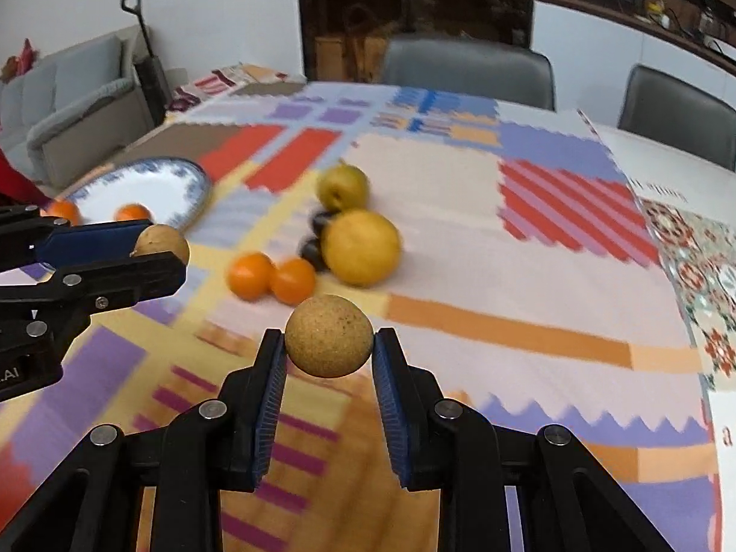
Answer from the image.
Making a collage where they overlap and the real depth order is kept, which of the speckled tan fruit at column 328, row 334 or the large yellow fruit at column 361, row 247 goes in front?

the speckled tan fruit

To make the large yellow fruit at column 361, row 247 as far from the camera as the speckled tan fruit at column 328, row 334, which way would the large yellow fruit at column 361, row 247 need to move, toward the camera or away from the camera?

toward the camera

